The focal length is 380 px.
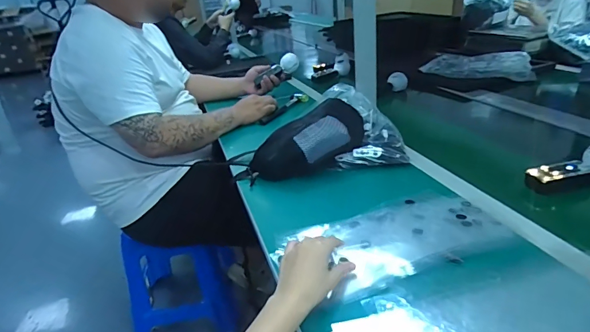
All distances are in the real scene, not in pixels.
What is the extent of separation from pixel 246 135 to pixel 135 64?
32.4cm

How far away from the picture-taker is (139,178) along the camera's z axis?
1.027m

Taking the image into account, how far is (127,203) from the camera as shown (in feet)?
3.529

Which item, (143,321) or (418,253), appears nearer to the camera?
(418,253)

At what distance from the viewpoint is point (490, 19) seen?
157.9 centimetres

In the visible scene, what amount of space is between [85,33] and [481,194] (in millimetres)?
923

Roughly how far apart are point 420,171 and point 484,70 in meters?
0.732

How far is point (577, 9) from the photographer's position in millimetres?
1680

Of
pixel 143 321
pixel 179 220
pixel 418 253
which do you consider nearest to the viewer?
pixel 418 253

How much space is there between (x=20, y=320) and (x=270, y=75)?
197.5cm

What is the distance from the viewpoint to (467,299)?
0.451 m

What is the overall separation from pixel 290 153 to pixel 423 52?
124.3 centimetres

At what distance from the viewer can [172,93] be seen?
3.438ft

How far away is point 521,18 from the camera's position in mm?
1862

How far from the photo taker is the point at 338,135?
0.758 metres

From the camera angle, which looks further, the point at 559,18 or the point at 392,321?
the point at 559,18

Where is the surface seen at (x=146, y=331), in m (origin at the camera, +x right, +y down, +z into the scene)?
(-0.517, 0.577, 1.314)

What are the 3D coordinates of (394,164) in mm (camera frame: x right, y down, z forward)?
(199, -3, 757)

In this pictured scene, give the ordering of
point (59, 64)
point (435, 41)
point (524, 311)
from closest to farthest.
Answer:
point (524, 311) < point (59, 64) < point (435, 41)

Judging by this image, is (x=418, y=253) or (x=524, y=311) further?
(x=418, y=253)

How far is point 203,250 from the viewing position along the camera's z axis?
1.265 meters

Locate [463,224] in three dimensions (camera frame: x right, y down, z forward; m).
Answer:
(0.252, 0.088, 0.567)

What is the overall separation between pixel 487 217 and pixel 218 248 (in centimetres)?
92.0
